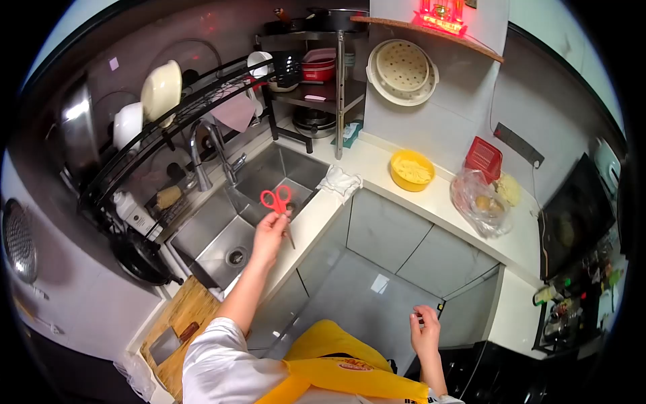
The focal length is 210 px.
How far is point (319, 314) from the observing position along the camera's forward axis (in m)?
1.429

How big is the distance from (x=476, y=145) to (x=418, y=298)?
1107mm

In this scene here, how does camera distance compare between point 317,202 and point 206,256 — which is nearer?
point 317,202

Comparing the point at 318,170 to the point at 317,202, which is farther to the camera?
the point at 318,170

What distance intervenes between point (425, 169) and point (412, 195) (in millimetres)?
270

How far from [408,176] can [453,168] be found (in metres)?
0.256

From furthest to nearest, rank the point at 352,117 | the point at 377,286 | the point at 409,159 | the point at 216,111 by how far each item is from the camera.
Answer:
the point at 377,286, the point at 352,117, the point at 409,159, the point at 216,111

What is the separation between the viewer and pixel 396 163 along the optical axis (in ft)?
2.893

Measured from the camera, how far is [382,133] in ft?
3.082

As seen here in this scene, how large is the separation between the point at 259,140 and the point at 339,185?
1.735ft

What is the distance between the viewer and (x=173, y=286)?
618 millimetres

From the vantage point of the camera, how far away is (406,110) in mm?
798

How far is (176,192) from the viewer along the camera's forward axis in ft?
2.135

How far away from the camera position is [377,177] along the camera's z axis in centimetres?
104.4

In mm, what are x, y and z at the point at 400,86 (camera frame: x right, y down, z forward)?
(340, -503, 710)

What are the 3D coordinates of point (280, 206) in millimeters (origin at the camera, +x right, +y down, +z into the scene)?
(-85, -2, 461)

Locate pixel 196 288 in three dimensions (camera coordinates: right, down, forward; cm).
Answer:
(-42.4, 28.1, 58.7)

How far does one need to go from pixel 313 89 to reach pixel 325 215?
64.6 centimetres

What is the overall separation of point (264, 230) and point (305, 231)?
1.033 ft

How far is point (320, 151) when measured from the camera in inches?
41.59

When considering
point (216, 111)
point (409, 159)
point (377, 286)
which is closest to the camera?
point (216, 111)

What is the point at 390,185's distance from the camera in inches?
42.03

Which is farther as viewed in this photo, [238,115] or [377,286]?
[377,286]
